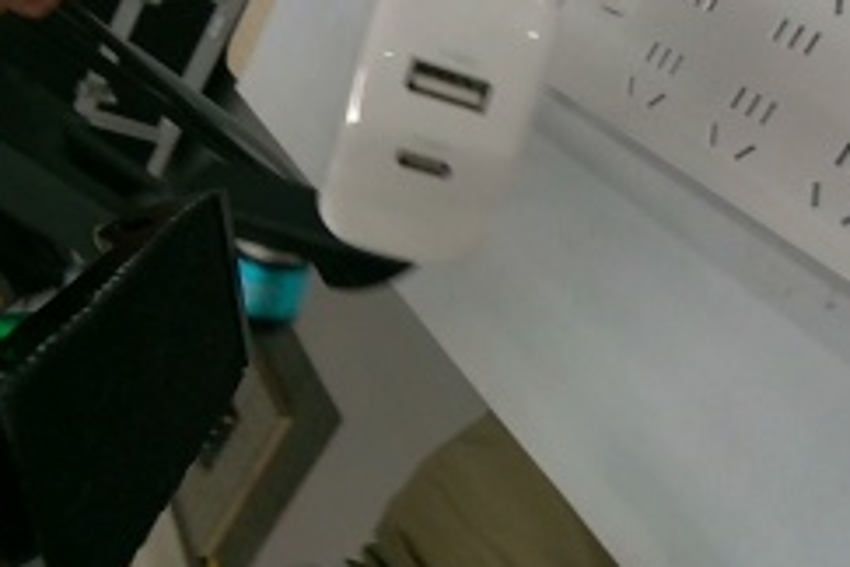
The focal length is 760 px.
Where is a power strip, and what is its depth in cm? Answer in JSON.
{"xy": [848, 89], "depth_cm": 22.5}
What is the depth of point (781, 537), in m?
0.240
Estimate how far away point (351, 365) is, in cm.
147.3
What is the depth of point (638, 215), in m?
0.299
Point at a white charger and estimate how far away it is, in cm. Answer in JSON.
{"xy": [456, 50], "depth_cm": 11.0}
